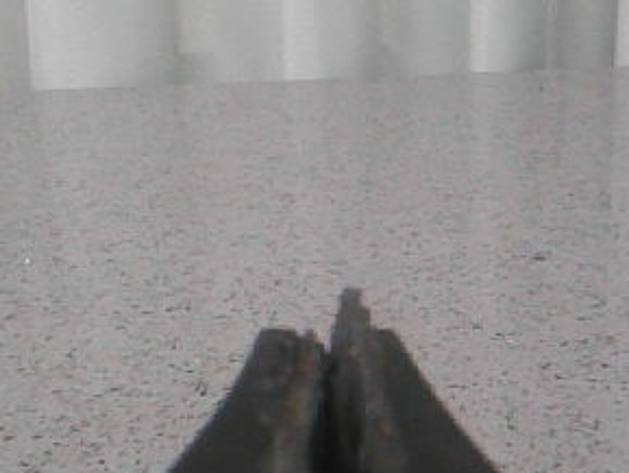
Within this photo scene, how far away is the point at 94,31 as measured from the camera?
739 mm

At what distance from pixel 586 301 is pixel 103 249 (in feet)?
0.68

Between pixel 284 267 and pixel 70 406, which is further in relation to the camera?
pixel 284 267

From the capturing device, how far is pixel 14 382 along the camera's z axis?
0.36 meters

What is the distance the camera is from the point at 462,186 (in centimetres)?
52.1

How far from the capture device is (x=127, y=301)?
1.354 ft

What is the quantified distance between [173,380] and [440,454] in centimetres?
27.1

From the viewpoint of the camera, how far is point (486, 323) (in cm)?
38.2

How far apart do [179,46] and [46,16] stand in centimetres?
9.4

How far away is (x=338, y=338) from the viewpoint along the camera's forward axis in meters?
0.12

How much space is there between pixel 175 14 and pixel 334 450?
680 millimetres

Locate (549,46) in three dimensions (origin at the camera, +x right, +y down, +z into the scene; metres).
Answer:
(0.170, -0.137, 0.762)

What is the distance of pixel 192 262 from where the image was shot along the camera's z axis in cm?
44.6

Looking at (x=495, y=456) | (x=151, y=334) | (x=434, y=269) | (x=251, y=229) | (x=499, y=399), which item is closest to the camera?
(x=495, y=456)

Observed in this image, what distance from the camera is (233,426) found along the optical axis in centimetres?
9.8

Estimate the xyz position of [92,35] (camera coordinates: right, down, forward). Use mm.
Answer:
(-155, -140, 740)

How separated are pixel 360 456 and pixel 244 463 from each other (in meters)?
0.01

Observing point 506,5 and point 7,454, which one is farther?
point 506,5

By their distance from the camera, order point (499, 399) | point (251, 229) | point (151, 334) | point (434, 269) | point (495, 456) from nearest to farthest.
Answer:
point (495, 456)
point (499, 399)
point (151, 334)
point (434, 269)
point (251, 229)

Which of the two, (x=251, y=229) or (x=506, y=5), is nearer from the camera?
(x=251, y=229)

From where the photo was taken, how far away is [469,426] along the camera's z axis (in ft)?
1.05

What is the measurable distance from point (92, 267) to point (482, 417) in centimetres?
19.5

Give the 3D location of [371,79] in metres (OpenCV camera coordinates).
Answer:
(0.040, -0.112, 0.756)
